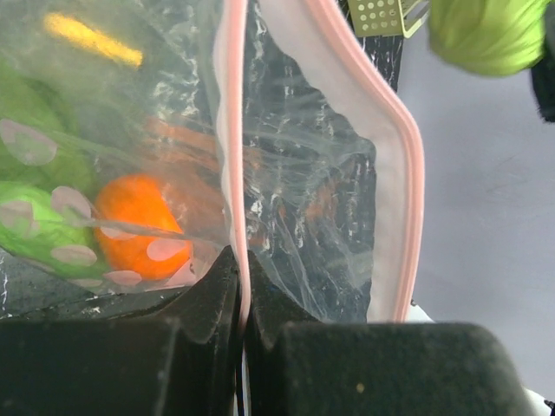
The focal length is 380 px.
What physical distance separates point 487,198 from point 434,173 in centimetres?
10.5

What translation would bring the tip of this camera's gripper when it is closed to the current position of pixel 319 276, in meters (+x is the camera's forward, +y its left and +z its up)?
(0.474, -0.083, -0.093)

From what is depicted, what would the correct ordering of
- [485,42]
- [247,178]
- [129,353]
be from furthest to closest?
[247,178] → [485,42] → [129,353]

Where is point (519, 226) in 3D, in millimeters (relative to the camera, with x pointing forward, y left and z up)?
(700, -429, -34)

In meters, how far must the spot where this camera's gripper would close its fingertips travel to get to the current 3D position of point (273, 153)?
0.375

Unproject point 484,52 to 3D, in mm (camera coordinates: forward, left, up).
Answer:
(323, -170, 128)

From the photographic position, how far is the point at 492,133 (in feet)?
2.344

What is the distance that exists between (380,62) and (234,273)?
67.2cm

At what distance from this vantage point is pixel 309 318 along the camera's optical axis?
0.081 metres

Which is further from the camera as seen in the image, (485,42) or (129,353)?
(485,42)

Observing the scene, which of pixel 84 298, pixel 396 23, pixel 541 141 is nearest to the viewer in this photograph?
pixel 84 298

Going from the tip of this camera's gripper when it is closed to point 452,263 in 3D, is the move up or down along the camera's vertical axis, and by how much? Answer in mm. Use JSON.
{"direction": "down", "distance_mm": 93}

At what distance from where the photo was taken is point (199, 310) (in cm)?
8.3

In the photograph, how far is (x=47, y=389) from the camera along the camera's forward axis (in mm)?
28

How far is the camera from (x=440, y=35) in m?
0.330

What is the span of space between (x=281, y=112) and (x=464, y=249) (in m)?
0.485

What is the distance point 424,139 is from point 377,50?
0.712 feet

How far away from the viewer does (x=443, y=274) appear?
79.2cm

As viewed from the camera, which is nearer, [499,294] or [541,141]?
[541,141]

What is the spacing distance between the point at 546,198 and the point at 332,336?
0.782 metres

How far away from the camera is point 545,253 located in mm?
679

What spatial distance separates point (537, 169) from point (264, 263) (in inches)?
19.88

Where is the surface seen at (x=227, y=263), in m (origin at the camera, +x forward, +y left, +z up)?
(0.123, 0.017, -0.018)

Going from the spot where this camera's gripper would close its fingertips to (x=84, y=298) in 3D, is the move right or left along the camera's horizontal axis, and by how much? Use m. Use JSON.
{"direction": "left", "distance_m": 0.170}

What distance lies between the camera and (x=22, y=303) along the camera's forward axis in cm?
30.1

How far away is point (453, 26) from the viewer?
318 millimetres
